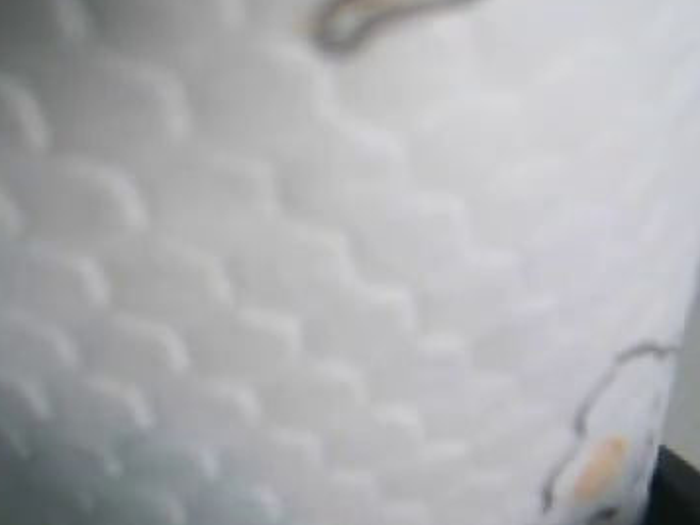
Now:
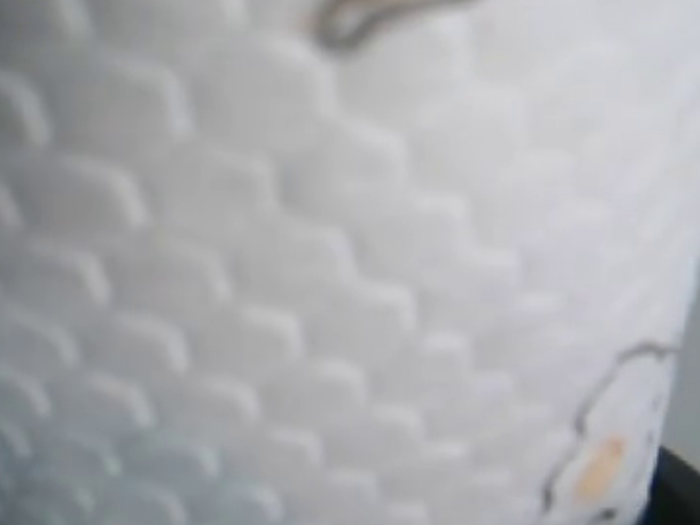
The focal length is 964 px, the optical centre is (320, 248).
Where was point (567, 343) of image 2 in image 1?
moved
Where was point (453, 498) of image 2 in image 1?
moved
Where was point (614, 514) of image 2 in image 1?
moved
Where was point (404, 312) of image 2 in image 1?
moved
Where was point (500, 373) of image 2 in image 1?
moved
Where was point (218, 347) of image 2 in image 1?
moved
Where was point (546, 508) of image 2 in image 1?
moved
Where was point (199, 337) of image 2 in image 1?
moved
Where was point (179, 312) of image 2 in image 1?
moved
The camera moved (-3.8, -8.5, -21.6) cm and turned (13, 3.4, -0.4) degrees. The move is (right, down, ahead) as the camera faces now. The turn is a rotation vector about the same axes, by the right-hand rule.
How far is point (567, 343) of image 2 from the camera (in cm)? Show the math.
Same point in image 1: it moved, so can't triangulate
Depth ≈ 6.8 cm
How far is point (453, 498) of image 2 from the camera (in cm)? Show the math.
Same point in image 1: it moved, so can't triangulate
Depth ≈ 7.2 cm
